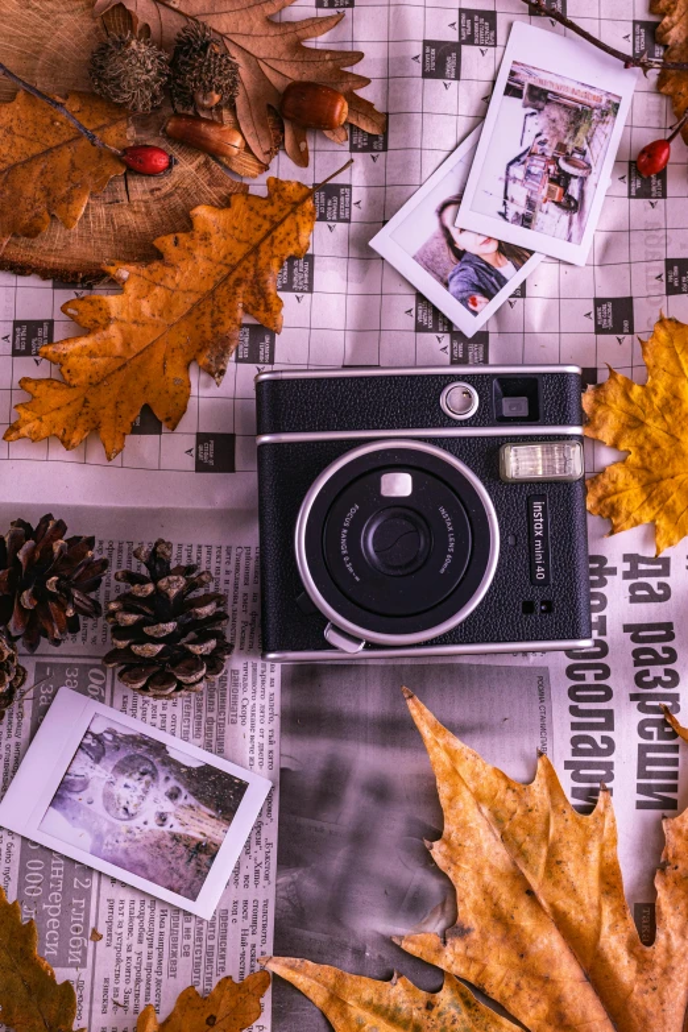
Q1. Determine the physical width of the black and white photo at <144, 807>. Report lengths in millimetres. Reply in plain English.
A1. roughly 49 mm

Q2. Determine whether the polaroid photo at <548, 144> is narrower than 87 mm. Return a boolean.
A2. true

Q3. Tell me how wide the photo of a child at <452, 248> is. Report lengths in millimetres. Reply in plain English.
A3. I'd estimate 59 mm.

